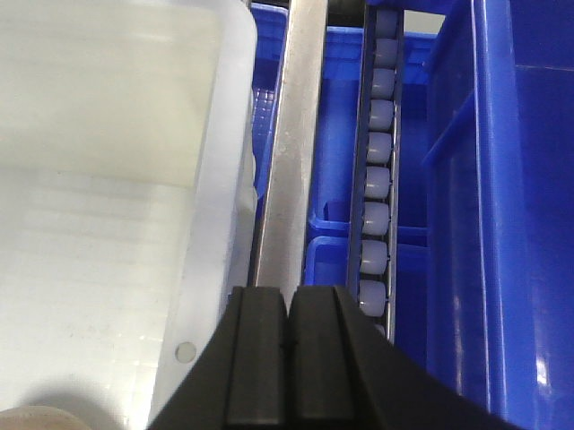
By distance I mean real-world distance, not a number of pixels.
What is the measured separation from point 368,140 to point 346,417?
37.5 cm

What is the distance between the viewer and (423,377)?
3.09 inches

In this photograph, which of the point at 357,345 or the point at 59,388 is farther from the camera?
the point at 59,388

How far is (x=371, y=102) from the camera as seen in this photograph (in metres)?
0.441

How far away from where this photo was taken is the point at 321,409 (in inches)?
3.11

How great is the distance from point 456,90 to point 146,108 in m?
0.228

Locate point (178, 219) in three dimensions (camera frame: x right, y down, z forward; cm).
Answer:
(-9.5, 1.4, 37.7)

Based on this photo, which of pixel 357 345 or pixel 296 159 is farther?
pixel 296 159

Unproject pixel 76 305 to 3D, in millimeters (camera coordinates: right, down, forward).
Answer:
(-167, 80, 351)

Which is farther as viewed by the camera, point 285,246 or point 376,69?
point 376,69

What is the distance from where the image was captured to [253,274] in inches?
14.11

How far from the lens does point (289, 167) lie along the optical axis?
383 mm

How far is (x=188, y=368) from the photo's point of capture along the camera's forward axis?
14.6 centimetres

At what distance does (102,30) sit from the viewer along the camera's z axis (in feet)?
0.733

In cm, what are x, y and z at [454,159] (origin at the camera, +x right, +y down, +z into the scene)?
(12.5, -3.4, 33.9)

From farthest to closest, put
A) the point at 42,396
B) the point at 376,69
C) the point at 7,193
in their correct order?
the point at 376,69 > the point at 7,193 > the point at 42,396

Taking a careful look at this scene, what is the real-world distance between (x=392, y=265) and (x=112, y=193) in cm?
24.9

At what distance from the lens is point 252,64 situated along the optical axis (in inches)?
7.81

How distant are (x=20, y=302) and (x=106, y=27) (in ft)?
0.790

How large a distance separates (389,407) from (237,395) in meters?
0.027

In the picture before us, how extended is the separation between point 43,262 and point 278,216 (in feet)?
0.634

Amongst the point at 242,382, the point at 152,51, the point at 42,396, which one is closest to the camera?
the point at 242,382

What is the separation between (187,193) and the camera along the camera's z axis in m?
0.385
